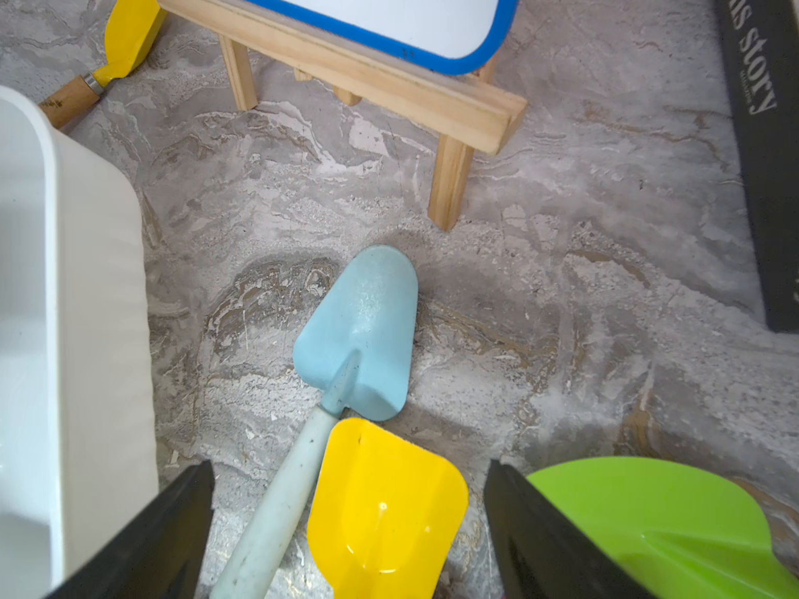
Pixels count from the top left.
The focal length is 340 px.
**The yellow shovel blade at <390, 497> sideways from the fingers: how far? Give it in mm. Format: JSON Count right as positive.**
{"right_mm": 19}

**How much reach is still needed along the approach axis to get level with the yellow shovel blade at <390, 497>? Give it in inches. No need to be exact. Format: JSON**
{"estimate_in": 2}

